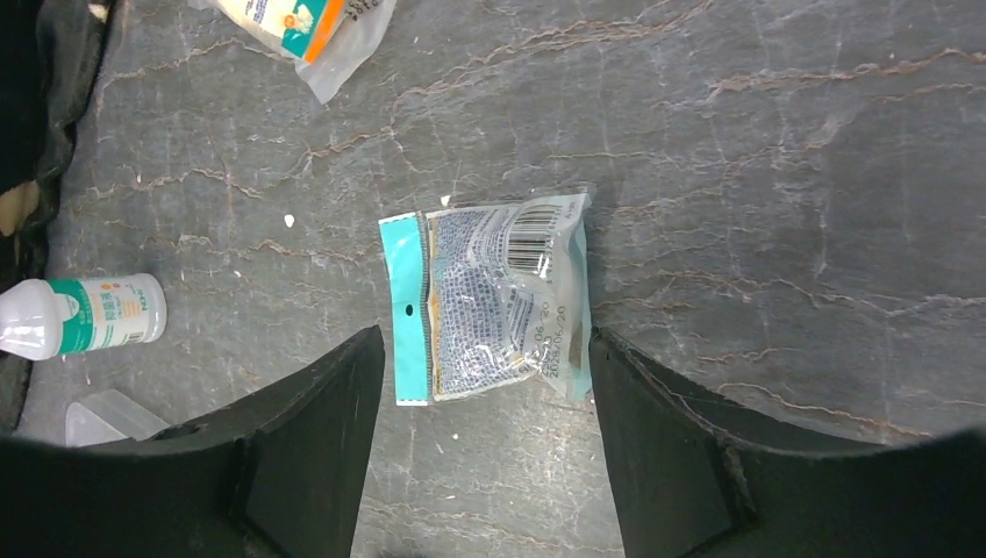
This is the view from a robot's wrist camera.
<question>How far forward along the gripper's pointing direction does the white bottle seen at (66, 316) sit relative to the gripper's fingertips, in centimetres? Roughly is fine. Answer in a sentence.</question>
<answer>The white bottle seen at (66, 316) lies ahead of the gripper tips, along the gripper axis, by 8 cm.</answer>
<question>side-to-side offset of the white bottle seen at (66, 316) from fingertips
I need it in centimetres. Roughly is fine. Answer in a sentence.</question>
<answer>Laterally, the white bottle seen at (66, 316) lies away from the gripper tips by 24 cm left.</answer>
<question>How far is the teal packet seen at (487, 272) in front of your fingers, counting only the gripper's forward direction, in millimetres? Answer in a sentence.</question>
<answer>Along the gripper's pointing direction, the teal packet seen at (487, 272) lies ahead of the fingertips by 31 mm.</answer>
